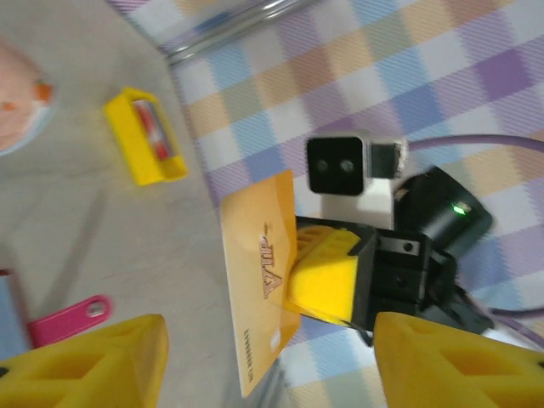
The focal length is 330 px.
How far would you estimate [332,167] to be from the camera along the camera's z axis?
0.743 feet

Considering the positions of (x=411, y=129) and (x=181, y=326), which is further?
(x=411, y=129)

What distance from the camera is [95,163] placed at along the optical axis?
37.5cm

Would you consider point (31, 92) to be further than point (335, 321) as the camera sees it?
Yes

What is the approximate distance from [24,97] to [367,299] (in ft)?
0.817

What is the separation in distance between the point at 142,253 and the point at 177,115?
1.256 feet

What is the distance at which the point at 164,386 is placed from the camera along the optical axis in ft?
1.158

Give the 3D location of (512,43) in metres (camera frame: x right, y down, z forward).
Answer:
(0.506, -0.334, 0.683)

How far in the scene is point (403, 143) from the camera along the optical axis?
0.731 feet

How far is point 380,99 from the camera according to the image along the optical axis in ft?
2.409

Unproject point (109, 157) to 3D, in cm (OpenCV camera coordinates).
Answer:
(-19.2, -5.8, 40.3)

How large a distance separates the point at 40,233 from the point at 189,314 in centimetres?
23.8

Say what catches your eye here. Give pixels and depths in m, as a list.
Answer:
- red card [151, 127]: 0.458 m

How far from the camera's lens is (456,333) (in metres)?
0.075

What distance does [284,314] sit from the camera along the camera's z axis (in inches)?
6.20

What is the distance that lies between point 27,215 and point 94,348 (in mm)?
252

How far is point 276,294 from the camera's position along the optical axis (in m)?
0.149

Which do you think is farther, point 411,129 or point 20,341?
point 411,129
